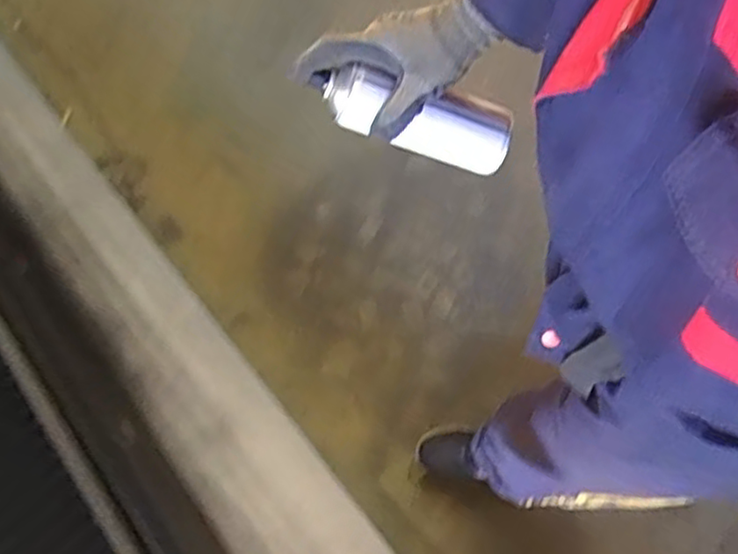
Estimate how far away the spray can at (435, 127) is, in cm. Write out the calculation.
Edges: (310, 80), (508, 146)
Real size ≈ 18.8 cm
Size in the image = √((508 − 310)² + (146 − 80)²) = 209 px
Focal length ≈ 680 px
Depth = focal length × real size / size in the image = 680 × 18.8 / 209 = 61.2 cm
